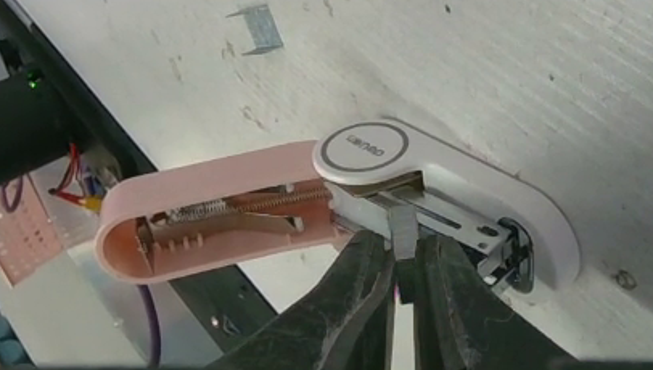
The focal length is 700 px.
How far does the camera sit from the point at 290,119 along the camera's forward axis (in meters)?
0.228

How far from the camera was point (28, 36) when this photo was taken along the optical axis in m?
0.503

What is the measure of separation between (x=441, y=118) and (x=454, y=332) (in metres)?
0.083

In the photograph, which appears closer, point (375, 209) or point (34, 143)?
point (375, 209)

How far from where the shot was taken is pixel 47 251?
1064 mm

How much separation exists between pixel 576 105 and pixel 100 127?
1.238 ft

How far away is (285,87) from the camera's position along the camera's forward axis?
0.721 feet

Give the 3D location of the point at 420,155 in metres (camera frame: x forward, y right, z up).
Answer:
(0.162, 0.022, 0.007)

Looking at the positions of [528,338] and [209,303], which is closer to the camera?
[528,338]

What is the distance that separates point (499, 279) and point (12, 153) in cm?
40.6

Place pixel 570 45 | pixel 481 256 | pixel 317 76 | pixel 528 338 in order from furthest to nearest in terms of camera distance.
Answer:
pixel 317 76
pixel 481 256
pixel 570 45
pixel 528 338

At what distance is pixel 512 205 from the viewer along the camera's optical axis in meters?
0.144

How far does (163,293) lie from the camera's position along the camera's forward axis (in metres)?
0.561

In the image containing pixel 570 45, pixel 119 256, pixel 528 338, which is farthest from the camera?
pixel 119 256

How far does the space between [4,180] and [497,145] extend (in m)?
0.416

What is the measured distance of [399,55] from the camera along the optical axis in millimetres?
162

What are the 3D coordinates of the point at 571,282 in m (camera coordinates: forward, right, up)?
(0.148, 0.054, -0.021)

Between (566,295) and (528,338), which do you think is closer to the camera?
(528,338)

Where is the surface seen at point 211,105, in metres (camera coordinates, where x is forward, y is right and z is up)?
(0.282, -0.044, 0.032)

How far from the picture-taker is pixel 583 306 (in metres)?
0.151

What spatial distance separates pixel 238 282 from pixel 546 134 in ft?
0.885

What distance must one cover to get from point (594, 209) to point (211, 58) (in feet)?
0.541

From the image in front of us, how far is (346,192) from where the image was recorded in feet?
0.548
